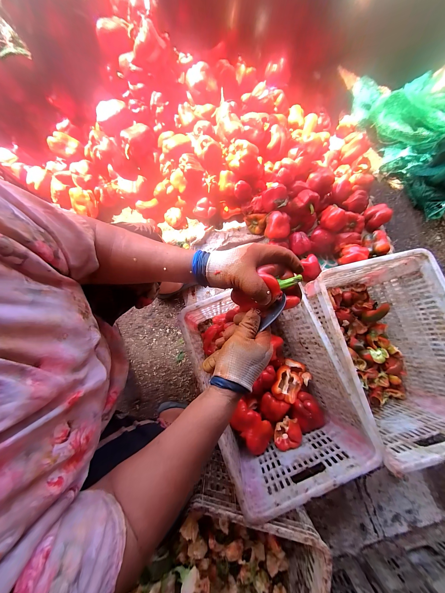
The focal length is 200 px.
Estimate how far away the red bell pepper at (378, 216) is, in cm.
86.2
